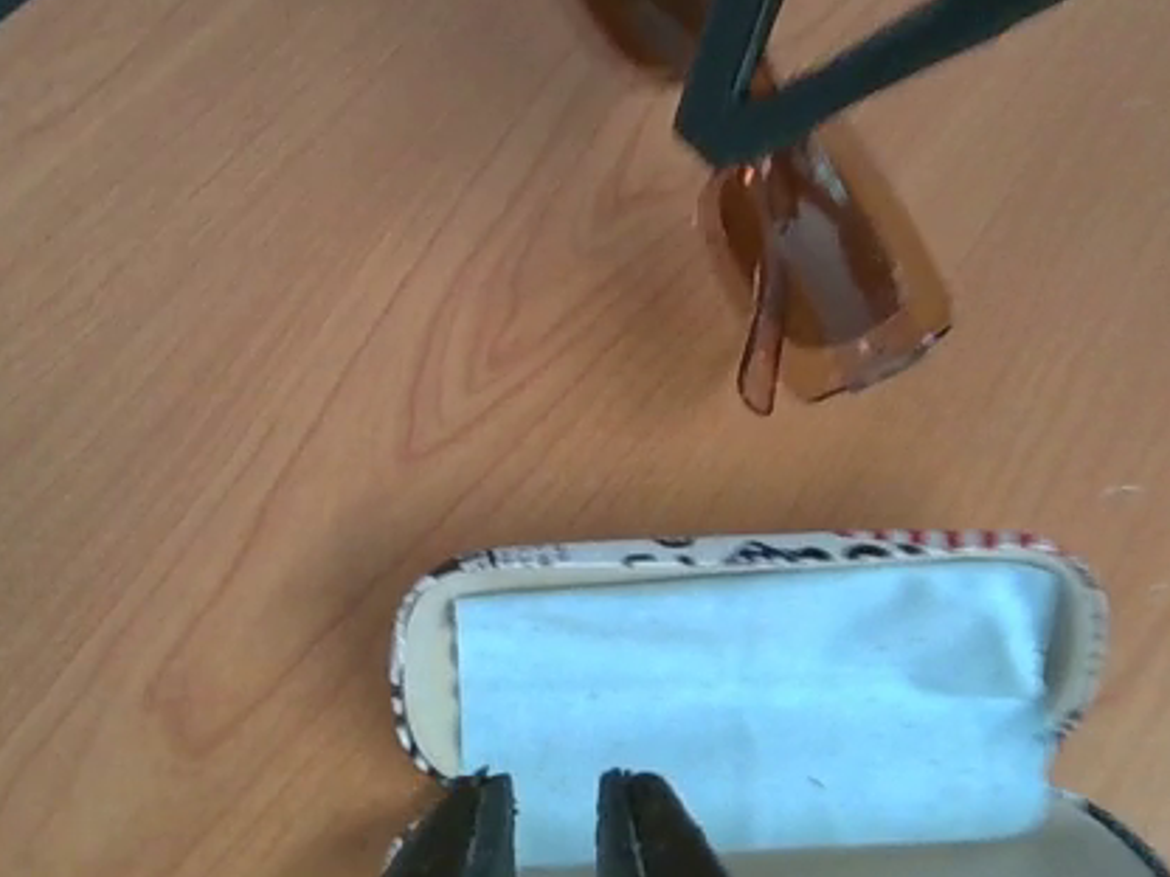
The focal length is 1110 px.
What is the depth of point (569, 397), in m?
0.303
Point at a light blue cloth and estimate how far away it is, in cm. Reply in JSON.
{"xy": [819, 706], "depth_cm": 24.9}
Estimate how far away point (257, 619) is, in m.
0.276
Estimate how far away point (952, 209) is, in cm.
33.2
